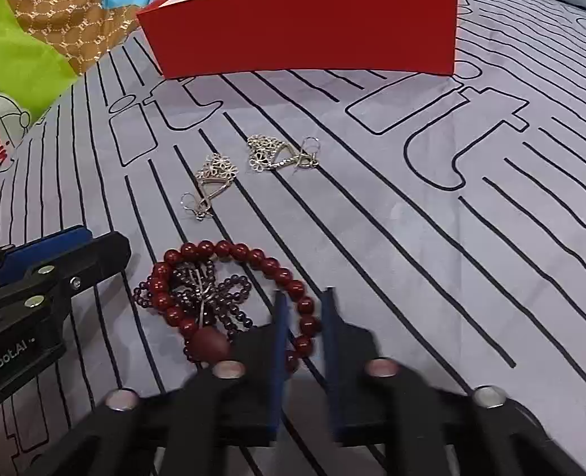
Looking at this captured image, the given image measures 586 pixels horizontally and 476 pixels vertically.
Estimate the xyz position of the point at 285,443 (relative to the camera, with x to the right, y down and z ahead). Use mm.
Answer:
(-3, 71, 105)

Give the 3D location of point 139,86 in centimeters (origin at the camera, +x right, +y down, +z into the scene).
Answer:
(-13.8, -13.2, 26.9)

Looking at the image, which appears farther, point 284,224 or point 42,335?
point 284,224

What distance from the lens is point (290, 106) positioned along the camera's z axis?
0.20 metres

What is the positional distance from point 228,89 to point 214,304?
0.16m

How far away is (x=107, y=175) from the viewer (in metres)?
0.20

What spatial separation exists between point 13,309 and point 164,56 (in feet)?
0.76

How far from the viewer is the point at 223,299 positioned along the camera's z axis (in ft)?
0.45

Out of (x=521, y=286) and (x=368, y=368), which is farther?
(x=521, y=286)

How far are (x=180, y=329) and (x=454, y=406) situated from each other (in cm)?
9.6

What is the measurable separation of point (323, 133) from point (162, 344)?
0.13 metres

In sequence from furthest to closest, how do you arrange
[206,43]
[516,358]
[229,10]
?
[206,43] → [229,10] → [516,358]

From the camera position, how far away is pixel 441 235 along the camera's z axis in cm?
13.5

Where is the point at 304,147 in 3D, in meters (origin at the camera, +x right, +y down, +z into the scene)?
(0.006, -0.048, 0.179)

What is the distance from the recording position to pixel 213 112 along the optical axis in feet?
0.70

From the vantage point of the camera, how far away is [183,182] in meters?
0.18

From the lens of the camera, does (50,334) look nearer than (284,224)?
Yes

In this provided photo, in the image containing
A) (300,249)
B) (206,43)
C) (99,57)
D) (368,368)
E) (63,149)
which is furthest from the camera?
(99,57)

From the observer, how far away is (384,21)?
0.17 metres

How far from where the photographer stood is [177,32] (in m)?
0.22

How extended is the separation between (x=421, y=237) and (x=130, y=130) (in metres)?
0.21

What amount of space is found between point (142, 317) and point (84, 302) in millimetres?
41

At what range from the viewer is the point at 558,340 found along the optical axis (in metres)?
0.10
